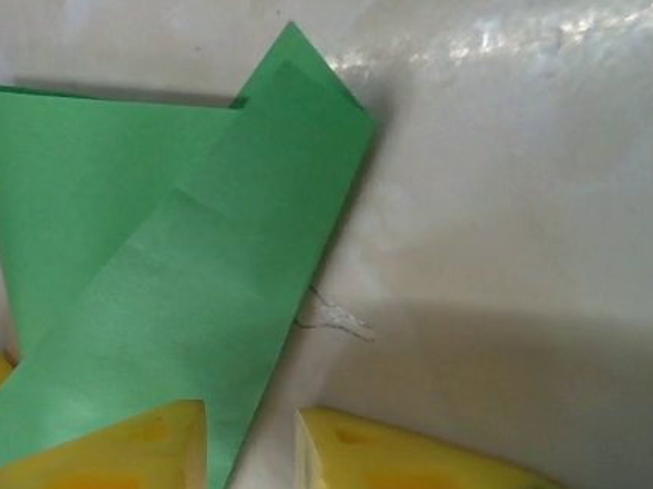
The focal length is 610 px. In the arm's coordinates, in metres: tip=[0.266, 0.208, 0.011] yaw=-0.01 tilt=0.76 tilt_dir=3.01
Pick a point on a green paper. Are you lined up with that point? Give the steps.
Green paper: at (170, 301)
Spot straight below the gripper: (258, 428)
Offset right in the picture ≈ -0.007 m
Offset up in the picture ≈ 0.023 m
Picture right, in the arm's axes = (cos(yaw), sin(yaw)) = (cos(-0.01), sin(-0.01)) = (1.000, -0.010)
Picture up, in the arm's axes = (-sin(yaw), cos(yaw)) = (0.010, 1.000)
Move = offset right × picture right + offset up × picture up = -0.007 × (1.000, -0.010) + 0.023 × (0.010, 1.000) = (-0.007, 0.023) m
New position = tip + move = (0.266, 0.208) + (-0.007, 0.023) = (0.259, 0.231) m
Length of the move = √((-0.007)² + 0.023²) = 0.024 m
Lined up (within 0.02 m)? 0.024 ≥ 0.02, so no
